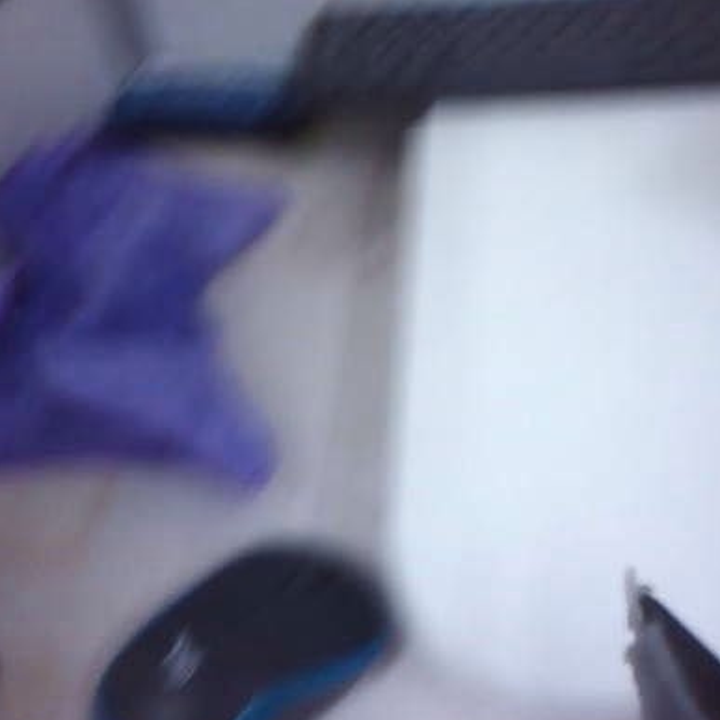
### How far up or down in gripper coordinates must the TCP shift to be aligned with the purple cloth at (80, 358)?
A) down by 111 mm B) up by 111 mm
A)

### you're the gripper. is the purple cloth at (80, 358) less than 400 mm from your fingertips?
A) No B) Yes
B)

